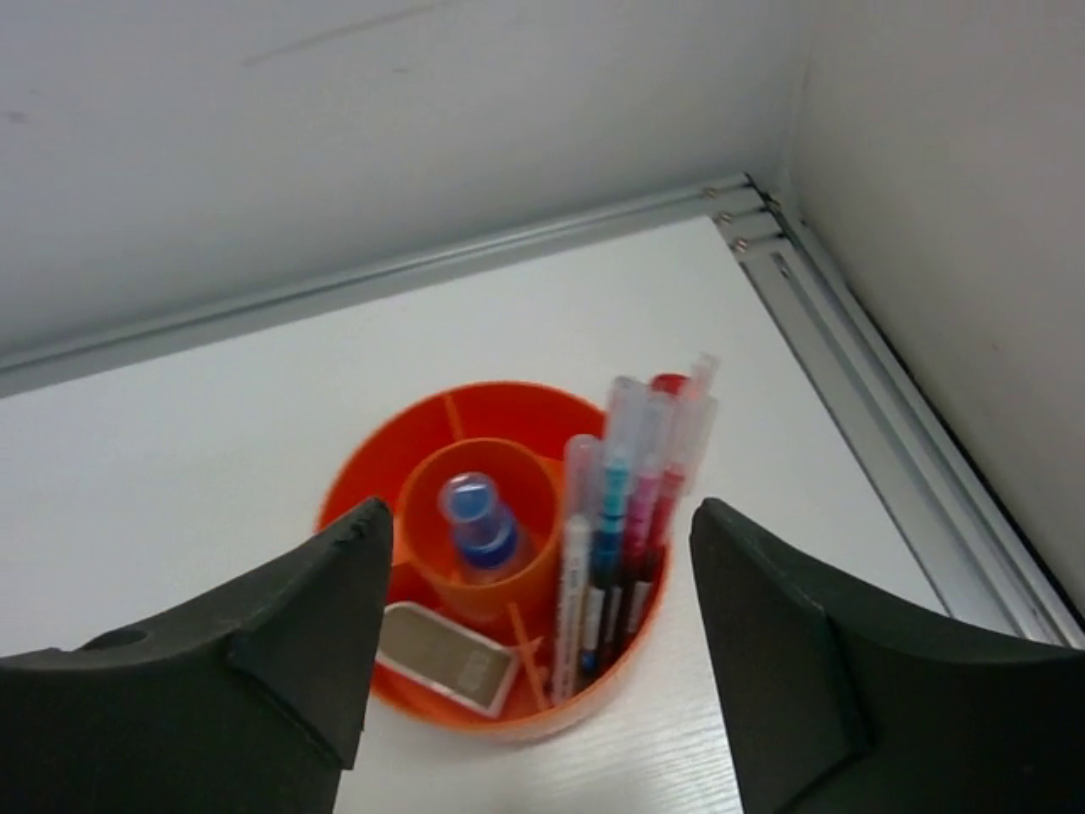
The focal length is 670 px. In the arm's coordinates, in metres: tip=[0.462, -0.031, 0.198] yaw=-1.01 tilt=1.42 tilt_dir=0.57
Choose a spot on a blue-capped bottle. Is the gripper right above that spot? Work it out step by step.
Blue-capped bottle: at (492, 543)
Spot straight below the gripper: (574, 666)
Offset right in the picture: about -0.024 m
Offset up in the picture: about 0.027 m
Picture right, in the arm's axes = (cos(yaw), sin(yaw)) = (cos(-1.01), sin(-1.01)) = (0.532, -0.847)
Picture up, in the arm's axes = (-sin(yaw), cos(yaw)) = (0.847, 0.532)
Move = offset right * picture right + offset up * picture up = -0.024 * (0.532, -0.847) + 0.027 * (0.847, 0.532) = (0.010, 0.035) m
Target = tip + move = (0.462, -0.031) + (0.010, 0.035) = (0.472, 0.004) m
Distance to move = sqrt(0.010^2 + 0.035^2) = 0.036 m
Lined up (within 0.02 m)? 0.036 >= 0.02, so no
